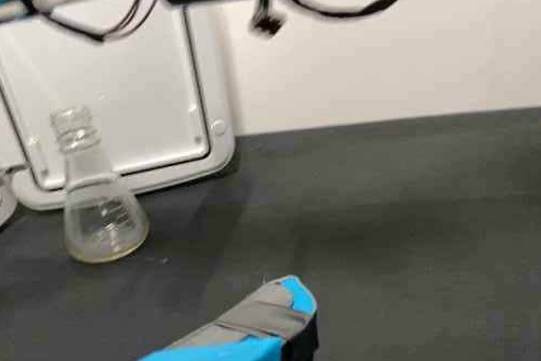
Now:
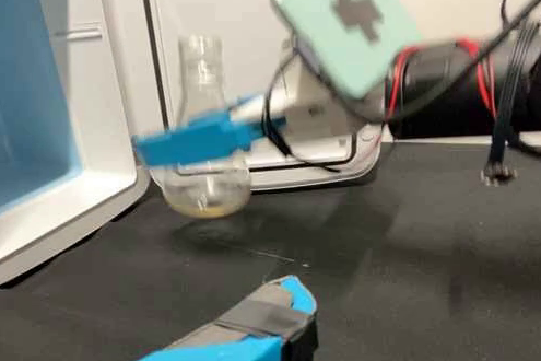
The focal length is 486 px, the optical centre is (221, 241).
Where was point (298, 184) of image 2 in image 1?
[165, 184]
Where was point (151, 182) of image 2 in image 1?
[18, 203]
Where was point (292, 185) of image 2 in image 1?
[159, 186]
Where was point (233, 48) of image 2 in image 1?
[74, 61]
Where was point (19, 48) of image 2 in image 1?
out of view
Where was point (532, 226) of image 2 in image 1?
[360, 193]
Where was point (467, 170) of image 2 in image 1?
[314, 151]
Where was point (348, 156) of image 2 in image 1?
[205, 152]
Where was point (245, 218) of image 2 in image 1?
hidden
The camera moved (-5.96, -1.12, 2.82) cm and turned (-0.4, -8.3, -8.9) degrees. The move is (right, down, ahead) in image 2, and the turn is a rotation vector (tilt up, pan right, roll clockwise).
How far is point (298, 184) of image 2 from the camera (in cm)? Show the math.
Same point in image 1: (165, 184)
Lens distortion: small
Corrected for the turn = (165, 184) rotated by (0.4, 8.3, 8.9) degrees = (245, 178)
Parallax in x = 245 − 298 = -53 px
Pixels from centre = 245 − 221 = 24 px
Depth = (focal length × move right − pixels from centre × move ahead) / parallax = (486 × (-5.96) − 24 × 2.82) / (-53) = (-2896.56 − 67.68) / (-53) = -2964.24 / (-53) = 55.9 cm
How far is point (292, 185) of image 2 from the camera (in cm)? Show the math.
Same point in image 1: (159, 186)
Lens distortion: small
Corrected for the turn = (159, 186) rotated by (0.4, 8.3, 8.9) degrees = (239, 180)
Parallax in x = 239 − 292 = -53 px
Pixels from centre = 239 − 221 = 18 px
Depth = (focal length × move right − pixels from centre × move ahead) / parallax = (486 × (-5.96) − 18 × 2.82) / (-53) = (-2896.56 − 50.76) / (-53) = -2947.32 / (-53) = 55.6 cm
